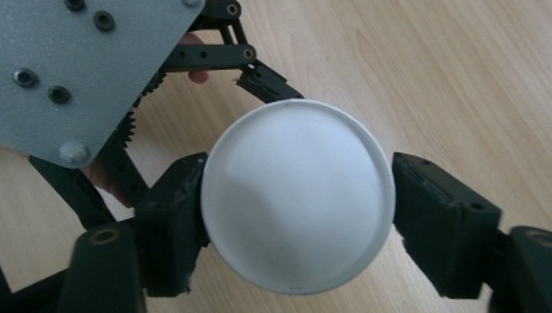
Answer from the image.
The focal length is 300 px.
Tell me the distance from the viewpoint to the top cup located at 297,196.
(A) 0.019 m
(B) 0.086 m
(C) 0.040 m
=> B
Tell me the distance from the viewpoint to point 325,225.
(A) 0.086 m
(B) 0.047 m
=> A
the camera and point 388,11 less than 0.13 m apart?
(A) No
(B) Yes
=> A
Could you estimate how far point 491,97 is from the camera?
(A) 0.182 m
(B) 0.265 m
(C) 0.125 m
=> B
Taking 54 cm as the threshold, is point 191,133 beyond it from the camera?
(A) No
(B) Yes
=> A
